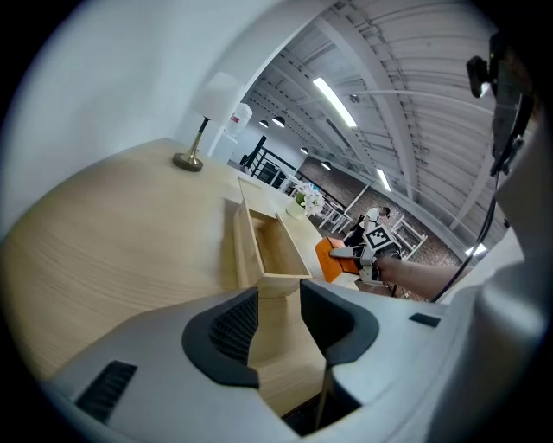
Of the spot at pixel (358, 111) and the spot at pixel (329, 121), the one farther from the camera is the spot at pixel (329, 121).
In camera coordinates, the spot at pixel (333, 222) has a depth of 13.9 feet.
Between the spot at pixel (333, 222) and the spot at pixel (299, 111), the distance is 13.2 feet.
In this image, the depth of the spot at pixel (230, 221) is roughly 1.2 feet.
The z-distance from the camera to the spot at pixel (325, 215) is 13.4 feet.
As the crow flies, the spot at pixel (325, 215) to the spot at pixel (358, 111) is 9.9 feet.
The range from the camera to the spot at pixel (263, 314) is 0.7 feet.
The vector from the spot at pixel (230, 221) to the spot at pixel (329, 121) has a length of 14.4 feet.
